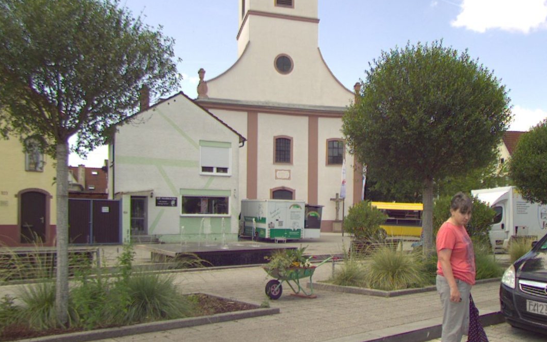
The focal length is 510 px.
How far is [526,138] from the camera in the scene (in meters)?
15.2

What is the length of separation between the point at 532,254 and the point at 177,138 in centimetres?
2433

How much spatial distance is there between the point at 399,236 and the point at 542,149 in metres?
7.51

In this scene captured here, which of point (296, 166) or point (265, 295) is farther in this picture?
point (296, 166)

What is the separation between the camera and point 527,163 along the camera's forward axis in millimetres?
14652

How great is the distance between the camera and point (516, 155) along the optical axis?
1531cm

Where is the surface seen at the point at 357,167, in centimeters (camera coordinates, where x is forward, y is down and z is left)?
(1066, -6, -176)

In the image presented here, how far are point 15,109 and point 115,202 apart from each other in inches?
827

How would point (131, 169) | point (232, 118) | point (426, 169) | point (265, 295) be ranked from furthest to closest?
point (232, 118) > point (131, 169) > point (426, 169) > point (265, 295)

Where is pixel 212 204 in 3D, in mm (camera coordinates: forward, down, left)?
(34466, 2177, 4082)

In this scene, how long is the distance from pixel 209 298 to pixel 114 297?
1710 mm

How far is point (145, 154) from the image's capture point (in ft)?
92.2

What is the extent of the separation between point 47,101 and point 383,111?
6.48m

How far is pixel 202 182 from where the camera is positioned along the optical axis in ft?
96.3

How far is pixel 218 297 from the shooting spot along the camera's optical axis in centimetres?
750

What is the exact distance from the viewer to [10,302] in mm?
5785

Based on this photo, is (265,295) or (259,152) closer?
(265,295)

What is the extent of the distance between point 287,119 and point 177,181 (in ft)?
71.4

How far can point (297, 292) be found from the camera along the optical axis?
842 cm

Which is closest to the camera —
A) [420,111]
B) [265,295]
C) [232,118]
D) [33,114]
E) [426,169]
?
[33,114]

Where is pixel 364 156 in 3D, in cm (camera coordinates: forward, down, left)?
(1052, -28, -188)

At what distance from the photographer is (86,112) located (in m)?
6.75

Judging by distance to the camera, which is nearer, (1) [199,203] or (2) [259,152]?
(1) [199,203]
